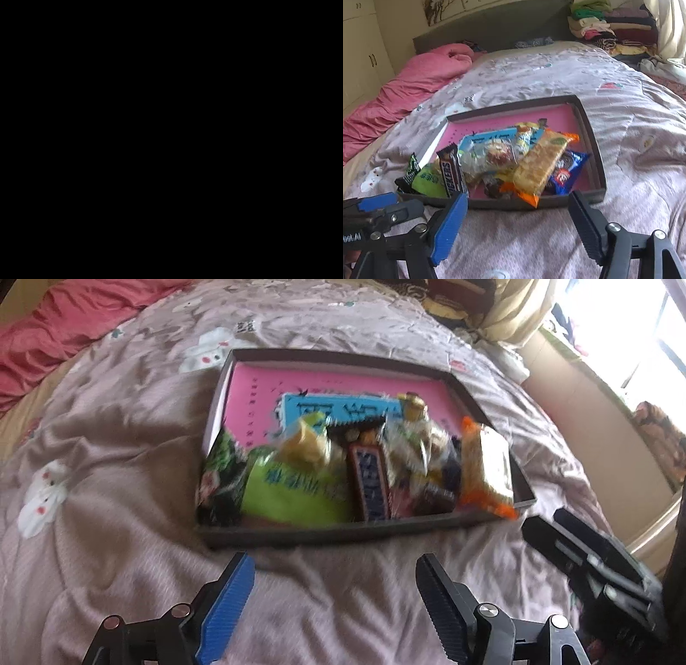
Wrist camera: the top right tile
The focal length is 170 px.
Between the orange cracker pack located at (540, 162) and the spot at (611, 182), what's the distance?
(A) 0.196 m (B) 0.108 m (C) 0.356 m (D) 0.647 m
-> B
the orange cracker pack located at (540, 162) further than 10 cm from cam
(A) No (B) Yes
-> B
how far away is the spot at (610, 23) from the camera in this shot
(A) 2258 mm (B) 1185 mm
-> B
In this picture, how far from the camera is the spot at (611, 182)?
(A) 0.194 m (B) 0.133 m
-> A
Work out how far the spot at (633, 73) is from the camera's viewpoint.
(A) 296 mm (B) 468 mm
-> B
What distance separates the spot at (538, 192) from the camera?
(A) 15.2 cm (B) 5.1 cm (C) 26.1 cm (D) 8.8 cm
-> A
